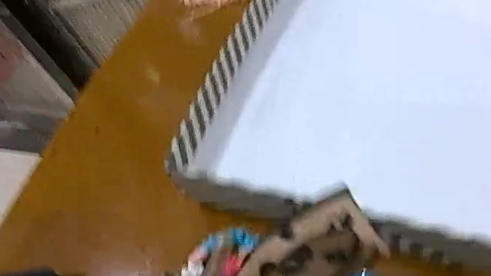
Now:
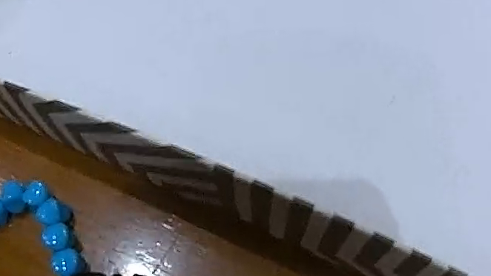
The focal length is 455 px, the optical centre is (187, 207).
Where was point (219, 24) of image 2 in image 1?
[445, 137]
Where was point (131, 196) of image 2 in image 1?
[425, 271]
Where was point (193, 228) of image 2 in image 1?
out of view
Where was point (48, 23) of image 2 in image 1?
[316, 148]
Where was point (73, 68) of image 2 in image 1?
[353, 184]
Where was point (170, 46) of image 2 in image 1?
[419, 159]
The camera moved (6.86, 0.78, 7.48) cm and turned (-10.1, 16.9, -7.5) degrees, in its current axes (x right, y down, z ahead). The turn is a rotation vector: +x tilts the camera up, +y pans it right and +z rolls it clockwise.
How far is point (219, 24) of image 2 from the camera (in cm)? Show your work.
Match in image 1: (445, 137)
Lens distortion: too large to triangulate
Depth ≈ 17.4 cm
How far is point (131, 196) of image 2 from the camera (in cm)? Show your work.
Match in image 1: (425, 271)
Lens distortion: too large to triangulate
Depth ≈ 15.1 cm
